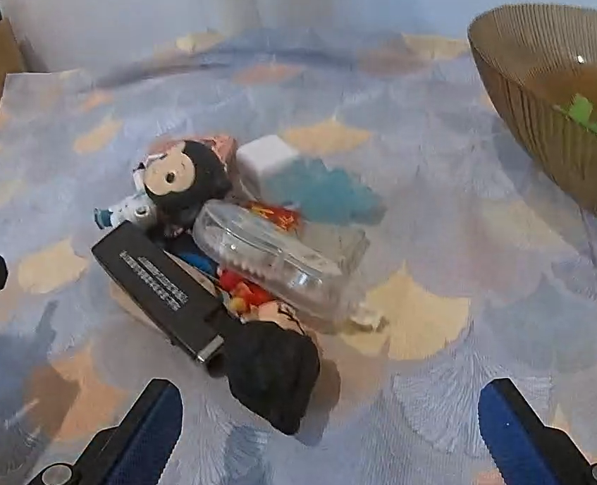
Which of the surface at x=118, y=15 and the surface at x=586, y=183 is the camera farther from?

the surface at x=118, y=15

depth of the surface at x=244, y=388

About 12.9 cm.

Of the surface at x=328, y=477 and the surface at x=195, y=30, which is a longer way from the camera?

The surface at x=195, y=30, I'd say.

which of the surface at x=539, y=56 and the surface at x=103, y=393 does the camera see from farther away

The surface at x=539, y=56 is further away.

